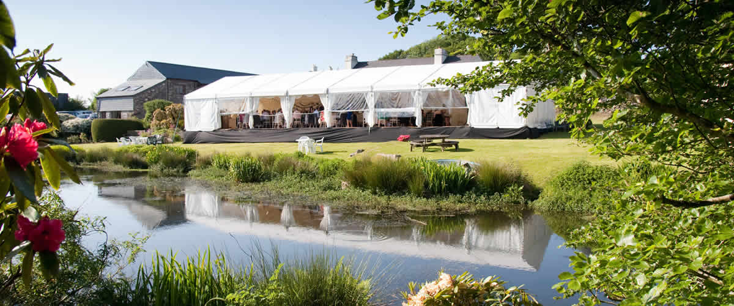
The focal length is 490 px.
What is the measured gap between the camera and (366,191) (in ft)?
34.1

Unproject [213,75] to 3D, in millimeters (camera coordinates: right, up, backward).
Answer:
(-15246, 7699, -49000)

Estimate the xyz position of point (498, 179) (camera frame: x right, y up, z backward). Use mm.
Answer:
(2656, -539, -9969)

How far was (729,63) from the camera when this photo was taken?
216 cm

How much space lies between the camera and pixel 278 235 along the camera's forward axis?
24.5 feet

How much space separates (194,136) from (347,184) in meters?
15.6

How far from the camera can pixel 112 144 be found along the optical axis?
25000mm

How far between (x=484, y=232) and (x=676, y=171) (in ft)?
18.7

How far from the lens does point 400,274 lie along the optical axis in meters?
5.62

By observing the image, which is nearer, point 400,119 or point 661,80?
point 661,80

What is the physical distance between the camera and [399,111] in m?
21.1

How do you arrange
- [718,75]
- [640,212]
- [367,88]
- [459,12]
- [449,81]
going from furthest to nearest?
[367,88], [449,81], [459,12], [718,75], [640,212]

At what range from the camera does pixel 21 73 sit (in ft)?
4.72

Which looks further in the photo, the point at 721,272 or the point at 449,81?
the point at 449,81

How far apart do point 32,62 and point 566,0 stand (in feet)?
5.60

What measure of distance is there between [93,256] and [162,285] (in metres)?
0.89

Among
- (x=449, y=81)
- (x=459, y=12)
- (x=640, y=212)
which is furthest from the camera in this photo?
(x=449, y=81)

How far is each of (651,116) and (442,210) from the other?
284 inches

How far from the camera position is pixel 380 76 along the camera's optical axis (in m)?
22.7

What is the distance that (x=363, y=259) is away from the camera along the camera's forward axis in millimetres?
5727

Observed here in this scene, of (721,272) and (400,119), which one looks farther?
(400,119)

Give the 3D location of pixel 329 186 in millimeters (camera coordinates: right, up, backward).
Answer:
(-859, -776, -11250)

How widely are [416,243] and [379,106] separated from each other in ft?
50.0
